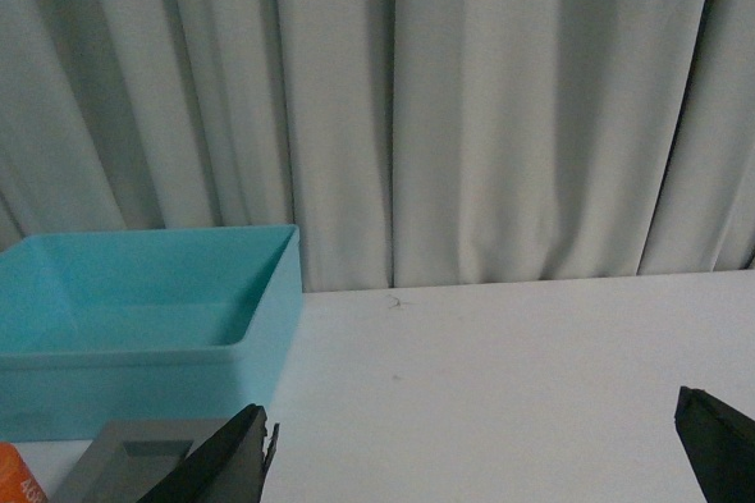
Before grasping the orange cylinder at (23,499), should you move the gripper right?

nope

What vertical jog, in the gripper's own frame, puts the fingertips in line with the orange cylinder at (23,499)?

Go 21.8 cm down.

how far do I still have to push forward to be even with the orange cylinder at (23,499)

Close to 14.7 cm.

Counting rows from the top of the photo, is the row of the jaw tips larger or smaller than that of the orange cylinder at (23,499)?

The row number is smaller for the jaw tips.

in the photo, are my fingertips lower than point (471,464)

Nope.

